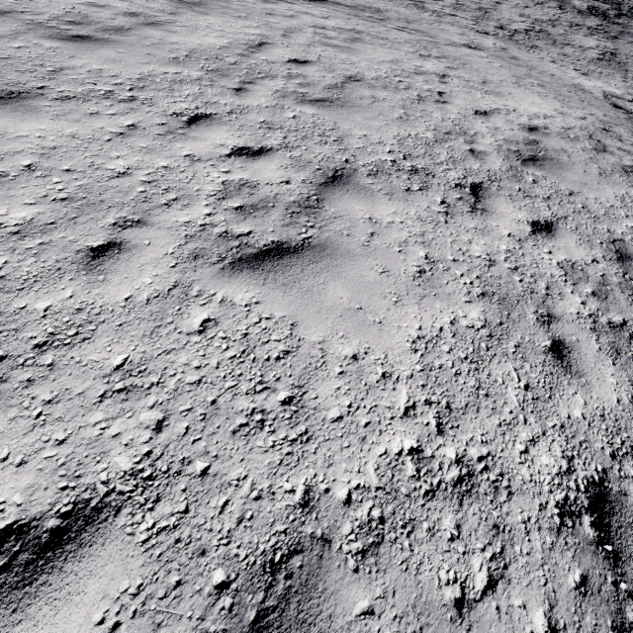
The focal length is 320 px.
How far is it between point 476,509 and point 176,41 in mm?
8436

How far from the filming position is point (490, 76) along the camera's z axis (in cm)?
1023

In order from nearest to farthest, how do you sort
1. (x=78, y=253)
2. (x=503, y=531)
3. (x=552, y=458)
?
(x=503, y=531) → (x=552, y=458) → (x=78, y=253)

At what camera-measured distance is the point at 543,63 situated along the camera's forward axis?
1711 centimetres

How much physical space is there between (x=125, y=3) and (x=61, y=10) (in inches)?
61.7

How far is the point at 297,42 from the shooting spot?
7629 millimetres

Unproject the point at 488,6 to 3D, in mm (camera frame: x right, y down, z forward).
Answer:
(12741, -23023, 23500)

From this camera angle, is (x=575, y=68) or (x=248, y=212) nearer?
(x=248, y=212)

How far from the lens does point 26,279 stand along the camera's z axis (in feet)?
7.58

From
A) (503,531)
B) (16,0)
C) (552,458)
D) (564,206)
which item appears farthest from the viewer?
(16,0)

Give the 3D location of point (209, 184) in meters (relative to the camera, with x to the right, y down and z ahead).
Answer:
(-1.17, -1.45, 3.46)

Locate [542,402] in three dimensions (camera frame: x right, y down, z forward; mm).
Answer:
(1821, 690, 2551)

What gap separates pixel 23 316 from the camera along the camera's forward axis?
2.13 metres

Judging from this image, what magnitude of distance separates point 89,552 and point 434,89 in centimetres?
957

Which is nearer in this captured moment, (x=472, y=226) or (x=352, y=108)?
(x=472, y=226)

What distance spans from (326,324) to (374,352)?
438mm

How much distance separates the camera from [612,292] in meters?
3.77

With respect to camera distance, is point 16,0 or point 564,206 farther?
point 16,0

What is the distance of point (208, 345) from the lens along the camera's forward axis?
2.26 m

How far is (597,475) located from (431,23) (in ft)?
71.1

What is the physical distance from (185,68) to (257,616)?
279 inches

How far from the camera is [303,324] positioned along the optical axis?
99.6 inches

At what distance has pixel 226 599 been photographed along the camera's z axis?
147cm
